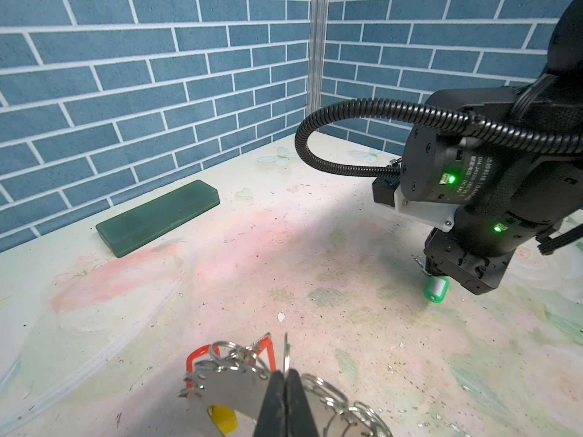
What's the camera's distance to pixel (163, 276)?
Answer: ~33.9 cm
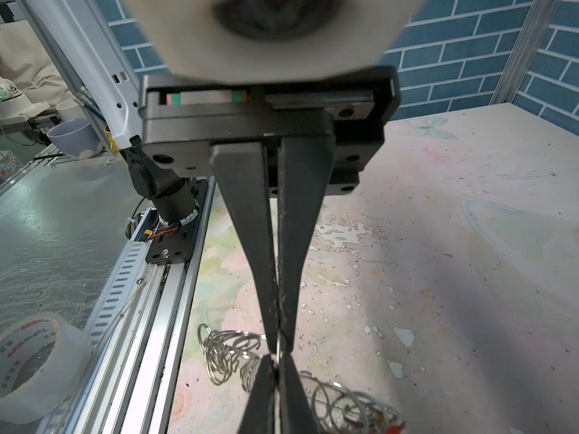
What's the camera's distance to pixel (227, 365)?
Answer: ~25.7 cm
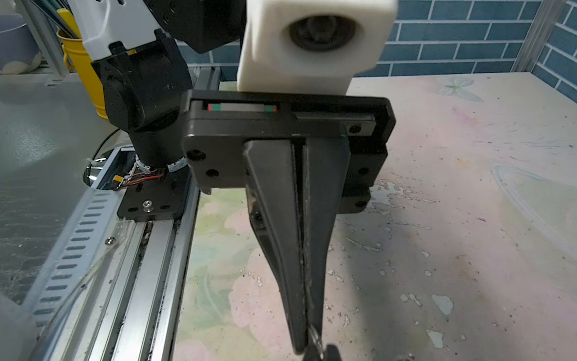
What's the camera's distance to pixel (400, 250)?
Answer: ~32.1 cm
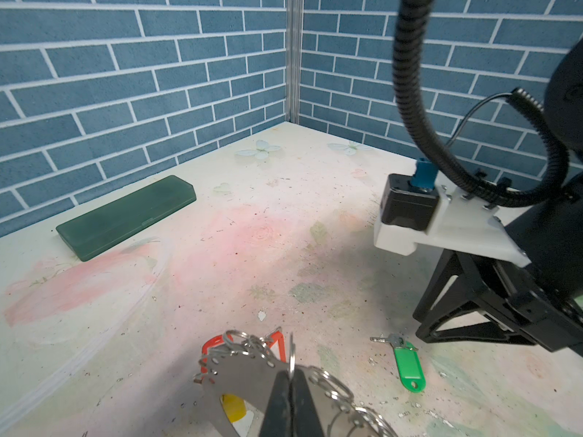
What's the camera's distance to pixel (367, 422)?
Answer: ~9.2 cm
